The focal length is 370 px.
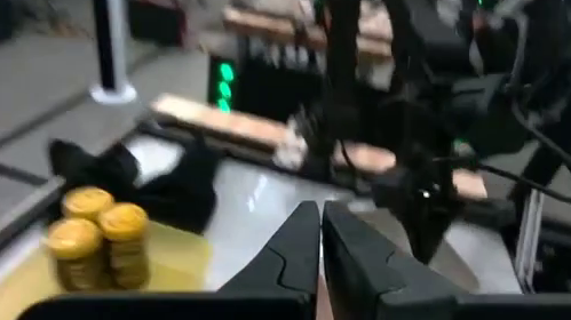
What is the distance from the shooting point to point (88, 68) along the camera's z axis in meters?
2.92

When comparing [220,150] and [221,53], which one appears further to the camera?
[221,53]

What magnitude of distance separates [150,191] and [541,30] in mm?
528

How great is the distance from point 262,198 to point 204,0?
176.54 inches

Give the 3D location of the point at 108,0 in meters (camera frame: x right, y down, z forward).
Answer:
(-1.031, -0.928, 2.137)

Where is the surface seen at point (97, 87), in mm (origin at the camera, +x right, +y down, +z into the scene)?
(-1358, -526, 2676)

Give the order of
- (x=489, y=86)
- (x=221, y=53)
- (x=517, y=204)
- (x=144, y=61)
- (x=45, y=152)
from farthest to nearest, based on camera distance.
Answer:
(x=144, y=61) > (x=221, y=53) > (x=45, y=152) > (x=517, y=204) > (x=489, y=86)

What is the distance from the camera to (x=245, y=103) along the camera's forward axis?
1879 millimetres

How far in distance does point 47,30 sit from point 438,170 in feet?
12.93

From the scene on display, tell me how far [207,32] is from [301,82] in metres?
2.48

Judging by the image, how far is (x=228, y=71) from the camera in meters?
2.26

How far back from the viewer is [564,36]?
34.6 centimetres

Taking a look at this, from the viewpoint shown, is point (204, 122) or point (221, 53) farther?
point (221, 53)

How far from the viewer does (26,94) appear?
2460mm

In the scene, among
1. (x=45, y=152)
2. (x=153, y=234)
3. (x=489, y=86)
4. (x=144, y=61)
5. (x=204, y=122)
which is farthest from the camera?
(x=144, y=61)

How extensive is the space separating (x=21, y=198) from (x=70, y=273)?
1.63 m

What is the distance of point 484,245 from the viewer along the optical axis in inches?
25.32

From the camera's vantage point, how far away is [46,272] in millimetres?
439

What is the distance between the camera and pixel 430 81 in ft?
1.24

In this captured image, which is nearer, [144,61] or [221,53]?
[221,53]

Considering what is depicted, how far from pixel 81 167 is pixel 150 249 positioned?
17.1 centimetres

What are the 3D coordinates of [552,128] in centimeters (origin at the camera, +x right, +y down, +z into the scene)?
(42.3, -5.0, 57.8)

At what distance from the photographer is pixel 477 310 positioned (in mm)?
35
